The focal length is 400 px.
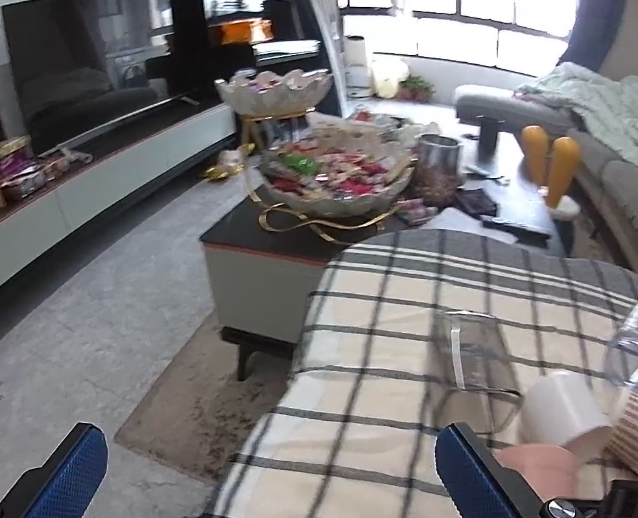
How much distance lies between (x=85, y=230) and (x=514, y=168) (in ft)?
5.021

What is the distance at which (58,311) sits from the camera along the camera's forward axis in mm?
1162

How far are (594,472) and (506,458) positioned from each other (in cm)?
13.0

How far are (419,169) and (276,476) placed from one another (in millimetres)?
727

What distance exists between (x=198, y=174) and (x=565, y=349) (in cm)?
211.0

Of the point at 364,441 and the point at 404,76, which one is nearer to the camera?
the point at 364,441

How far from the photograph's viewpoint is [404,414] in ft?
0.974

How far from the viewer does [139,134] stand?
1.642 meters

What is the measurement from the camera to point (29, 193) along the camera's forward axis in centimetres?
109.0

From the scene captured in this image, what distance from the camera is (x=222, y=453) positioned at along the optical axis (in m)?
0.750

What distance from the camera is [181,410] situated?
844mm

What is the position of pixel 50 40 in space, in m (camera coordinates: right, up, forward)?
(-1.048, 0.965, 1.190)

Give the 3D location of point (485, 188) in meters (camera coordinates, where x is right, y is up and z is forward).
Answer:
(0.428, 0.190, 0.948)

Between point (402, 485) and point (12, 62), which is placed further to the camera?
point (12, 62)

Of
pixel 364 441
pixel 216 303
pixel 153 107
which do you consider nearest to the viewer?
pixel 364 441

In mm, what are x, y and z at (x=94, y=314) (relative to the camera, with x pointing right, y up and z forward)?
(-733, -167, 1151)

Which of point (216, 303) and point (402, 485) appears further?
point (216, 303)

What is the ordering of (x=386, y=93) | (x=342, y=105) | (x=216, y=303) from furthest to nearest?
(x=386, y=93)
(x=342, y=105)
(x=216, y=303)

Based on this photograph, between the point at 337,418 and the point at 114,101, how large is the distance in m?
1.943

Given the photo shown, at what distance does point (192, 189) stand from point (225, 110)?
54.5cm

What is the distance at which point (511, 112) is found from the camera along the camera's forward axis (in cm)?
214.7

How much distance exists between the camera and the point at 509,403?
0.301m

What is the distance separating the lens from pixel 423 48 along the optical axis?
13.462 feet
